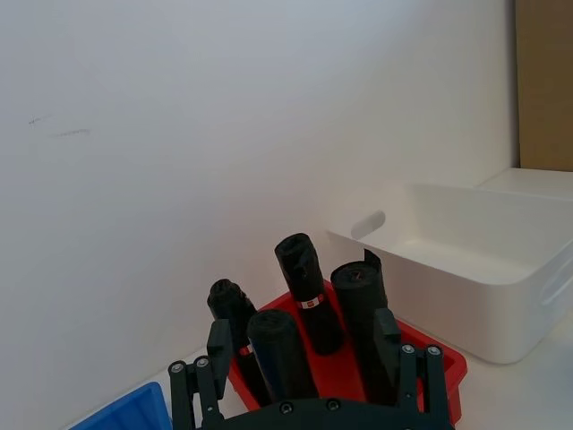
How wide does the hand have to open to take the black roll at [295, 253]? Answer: 3.7 cm.
